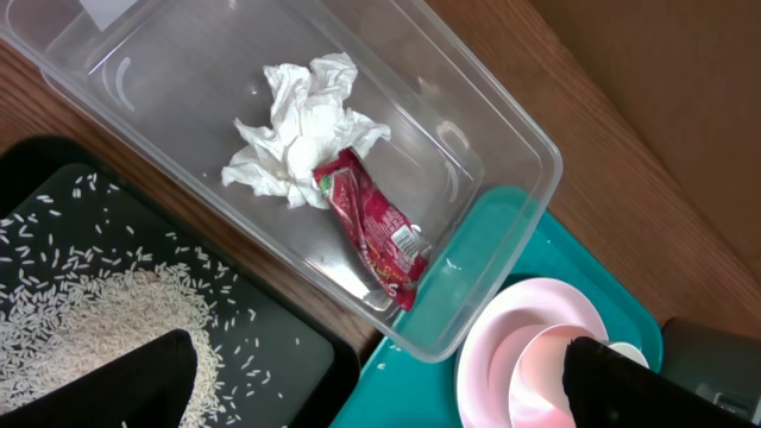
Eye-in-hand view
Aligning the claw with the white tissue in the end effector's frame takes 4.7 centimetres left and 0.5 centimetres up.
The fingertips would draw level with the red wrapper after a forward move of 20.6 centimetres.
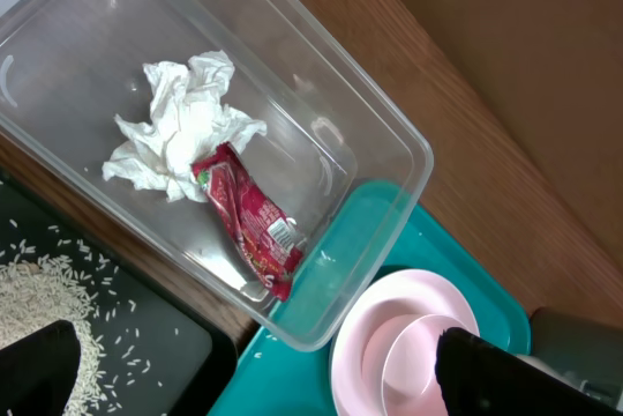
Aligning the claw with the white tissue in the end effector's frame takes 4.7 centimetres left and 0.6 centimetres up.
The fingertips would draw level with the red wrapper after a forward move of 20.8 centimetres.
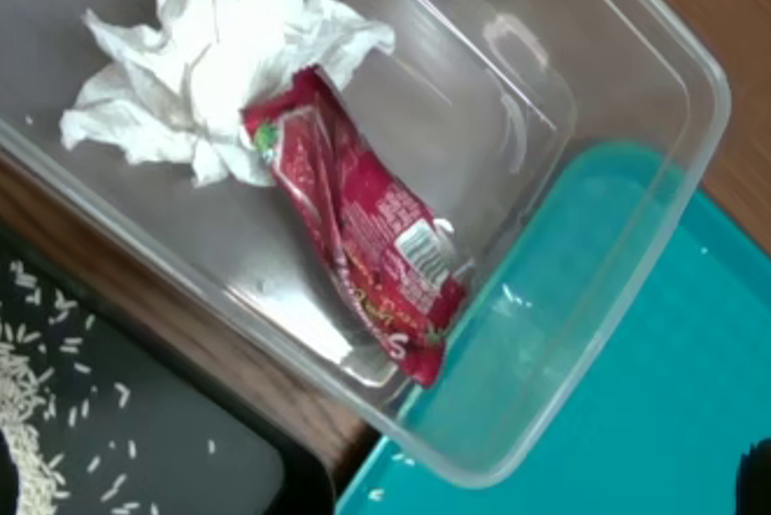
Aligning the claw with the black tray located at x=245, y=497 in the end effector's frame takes 5.6 centimetres left and 17.9 centimetres down.
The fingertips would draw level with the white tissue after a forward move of 20.3 centimetres.
